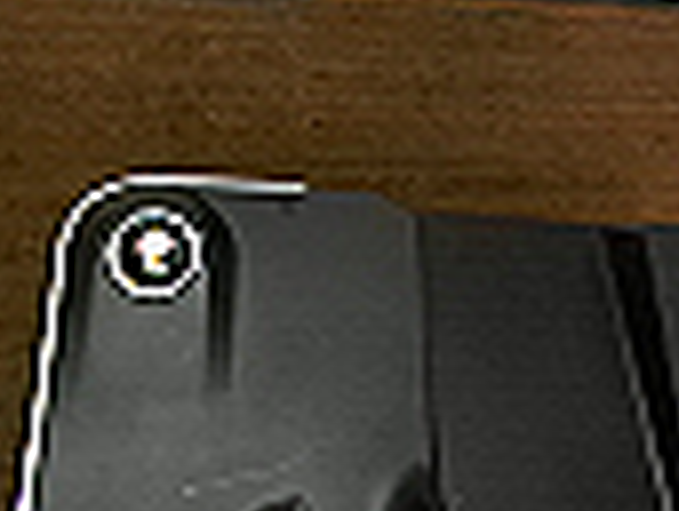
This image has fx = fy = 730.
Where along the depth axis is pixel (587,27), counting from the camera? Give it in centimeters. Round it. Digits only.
90

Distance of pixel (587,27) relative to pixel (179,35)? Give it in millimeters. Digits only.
507

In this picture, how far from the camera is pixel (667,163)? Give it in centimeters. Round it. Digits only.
88

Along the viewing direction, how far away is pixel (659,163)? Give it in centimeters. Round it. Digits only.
88

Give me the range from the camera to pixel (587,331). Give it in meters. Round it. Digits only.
0.55

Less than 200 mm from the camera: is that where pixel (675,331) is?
no

